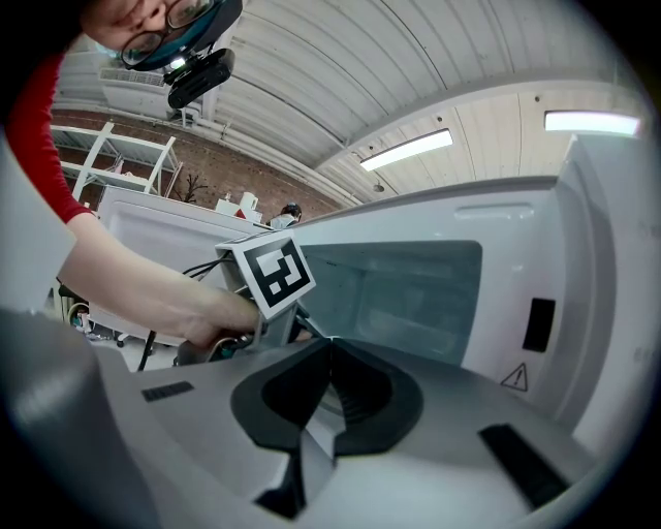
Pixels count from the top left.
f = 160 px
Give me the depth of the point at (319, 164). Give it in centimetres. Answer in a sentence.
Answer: Measured from the camera, the point at (319, 164) is 218.9 centimetres away.
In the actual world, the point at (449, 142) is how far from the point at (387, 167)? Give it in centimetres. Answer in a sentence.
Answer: The real-world distance between the point at (449, 142) and the point at (387, 167) is approximately 114.5 centimetres.
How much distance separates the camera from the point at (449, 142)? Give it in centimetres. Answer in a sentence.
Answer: In camera coordinates, the point at (449, 142) has a depth of 103.6 centimetres.
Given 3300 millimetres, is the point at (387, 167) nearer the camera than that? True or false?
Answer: True.
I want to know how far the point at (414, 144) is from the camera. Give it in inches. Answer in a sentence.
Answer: Looking through the camera, the point at (414, 144) is about 48.3 inches away.
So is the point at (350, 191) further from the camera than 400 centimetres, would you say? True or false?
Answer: False.
